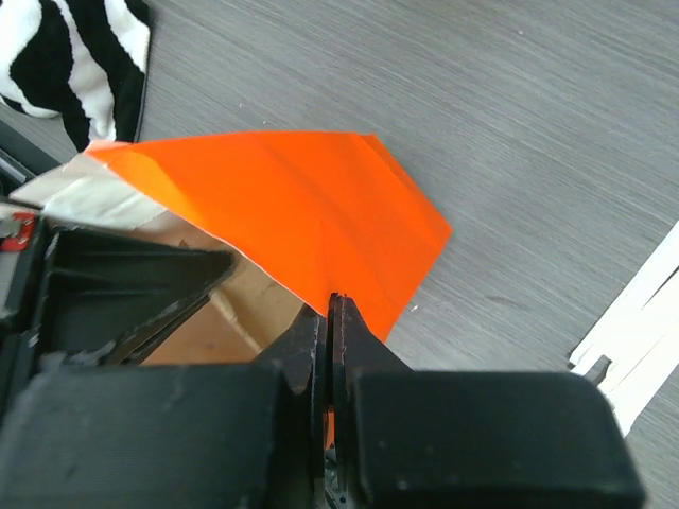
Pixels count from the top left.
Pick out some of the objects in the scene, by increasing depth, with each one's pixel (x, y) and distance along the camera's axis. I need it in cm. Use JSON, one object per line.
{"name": "white plastic object", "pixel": [639, 333], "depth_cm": 36.7}
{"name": "zebra print cloth", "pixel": [82, 62], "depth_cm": 43.6}

